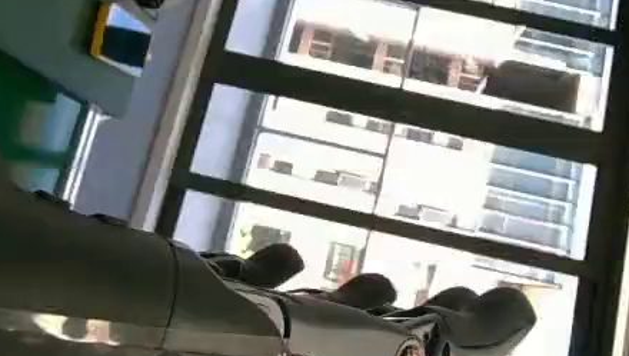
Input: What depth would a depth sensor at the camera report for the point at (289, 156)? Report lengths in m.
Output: 2.94 m or so.
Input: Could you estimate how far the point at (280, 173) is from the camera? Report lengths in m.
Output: That's 2.94 m.
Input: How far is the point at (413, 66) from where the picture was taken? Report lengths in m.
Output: Depth: 2.88 m.
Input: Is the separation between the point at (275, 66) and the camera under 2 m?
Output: No.
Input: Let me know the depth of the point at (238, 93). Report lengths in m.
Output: About 2.96 m from the camera.
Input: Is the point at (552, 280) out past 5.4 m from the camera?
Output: No.
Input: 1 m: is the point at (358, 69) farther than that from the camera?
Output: Yes.
